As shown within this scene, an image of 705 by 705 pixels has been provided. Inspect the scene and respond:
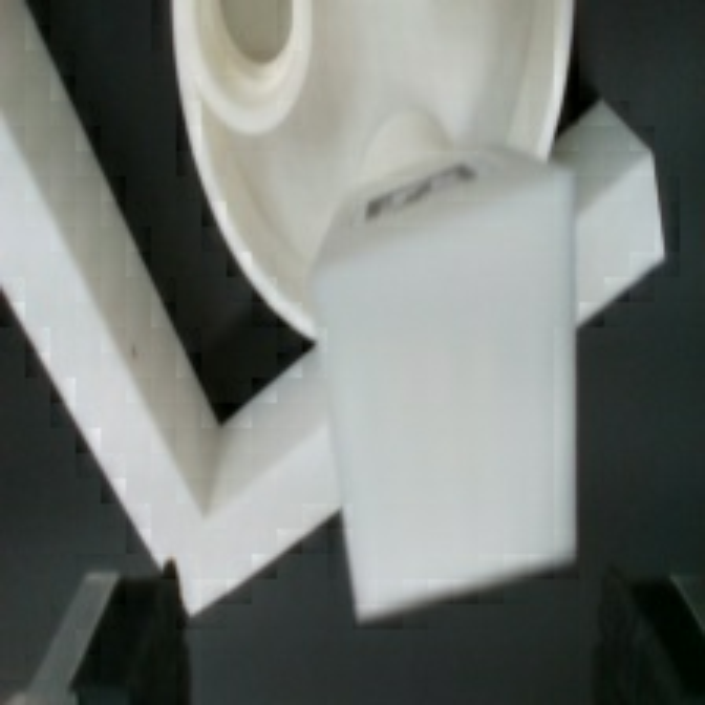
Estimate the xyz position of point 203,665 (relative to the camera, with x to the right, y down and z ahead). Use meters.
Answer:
(-0.072, 0.083, 0.231)

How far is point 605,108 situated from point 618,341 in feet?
0.189

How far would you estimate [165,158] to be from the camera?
0.531ft

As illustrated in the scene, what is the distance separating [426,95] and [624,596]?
10.1cm

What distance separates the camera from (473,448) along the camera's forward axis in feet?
0.252

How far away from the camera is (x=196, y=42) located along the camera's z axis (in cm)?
12.7

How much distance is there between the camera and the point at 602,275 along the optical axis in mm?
150

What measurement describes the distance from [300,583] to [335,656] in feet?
0.102

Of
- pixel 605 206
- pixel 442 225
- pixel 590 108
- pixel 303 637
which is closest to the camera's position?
pixel 442 225

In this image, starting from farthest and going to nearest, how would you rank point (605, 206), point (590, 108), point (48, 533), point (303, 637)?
point (303, 637) > point (48, 533) > point (590, 108) > point (605, 206)

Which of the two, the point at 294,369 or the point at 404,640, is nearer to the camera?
the point at 294,369

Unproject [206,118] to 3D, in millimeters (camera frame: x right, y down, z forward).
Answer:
(-41, -35, 134)

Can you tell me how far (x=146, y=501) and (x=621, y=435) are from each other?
186mm

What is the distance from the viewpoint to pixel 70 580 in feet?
0.690

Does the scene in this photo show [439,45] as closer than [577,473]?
Yes

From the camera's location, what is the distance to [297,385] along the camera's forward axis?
179 mm

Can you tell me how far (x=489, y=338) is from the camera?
0.071m

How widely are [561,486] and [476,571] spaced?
0.61 inches

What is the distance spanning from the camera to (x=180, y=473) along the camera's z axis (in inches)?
6.38

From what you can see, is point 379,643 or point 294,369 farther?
point 379,643

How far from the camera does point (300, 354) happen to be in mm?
187

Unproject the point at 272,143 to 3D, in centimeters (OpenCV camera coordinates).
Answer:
(-2.6, -3.5, 15.3)

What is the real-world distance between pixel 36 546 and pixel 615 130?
0.763ft
